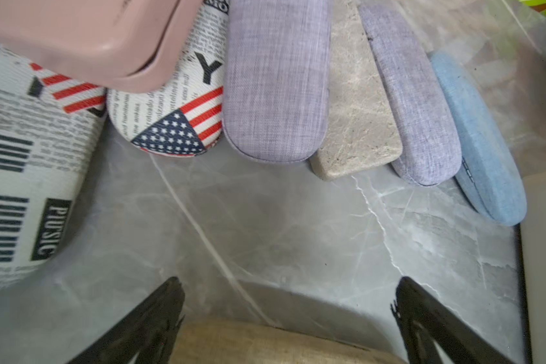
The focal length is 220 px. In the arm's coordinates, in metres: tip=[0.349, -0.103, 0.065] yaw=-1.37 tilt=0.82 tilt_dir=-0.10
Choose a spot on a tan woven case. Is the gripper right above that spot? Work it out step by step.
Tan woven case: at (264, 344)
Going straight down, the gripper lands at: (264, 273)
Offset right in the picture ≈ -0.004 m
Offset up in the picture ≈ -0.029 m
Picture right, in the arm's axes = (cos(yaw), sin(yaw)) = (cos(-1.37), sin(-1.37)) = (0.199, -0.980)
Picture up, in the arm's axes = (-sin(yaw), cos(yaw)) = (0.980, 0.199)
Move = offset right × picture right + offset up × picture up = -0.004 × (0.199, -0.980) + (-0.029) × (0.980, 0.199) = (-0.029, -0.002) m
Goal = tip + move = (0.349, -0.103) + (-0.029, -0.002) = (0.320, -0.105) m
Distance to move = √((-0.029)² + (-0.002)²) = 0.029 m
Lined up (within 0.02 m)? 0.029 ≥ 0.02, so no
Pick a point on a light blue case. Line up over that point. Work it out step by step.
Light blue case: at (480, 143)
Going straight down, the gripper lands at: (264, 273)
Offset right in the picture ≈ 0.175 m
Offset up in the picture ≈ 0.091 m
Picture right, in the arm's axes = (cos(yaw), sin(yaw)) = (cos(-1.37), sin(-1.37)) = (0.199, -0.980)
Picture up, in the arm's axes = (-sin(yaw), cos(yaw)) = (0.980, 0.199)
Move = offset right × picture right + offset up × picture up = 0.175 × (0.199, -0.980) + 0.091 × (0.980, 0.199) = (0.124, -0.153) m
Goal = tip + move = (0.349, -0.103) + (0.124, -0.153) = (0.473, -0.256) m
Distance to move = √(0.124² + (-0.153)²) = 0.197 m
Lined up before the move (within 0.02 m)? 0.197 ≥ 0.02, so no
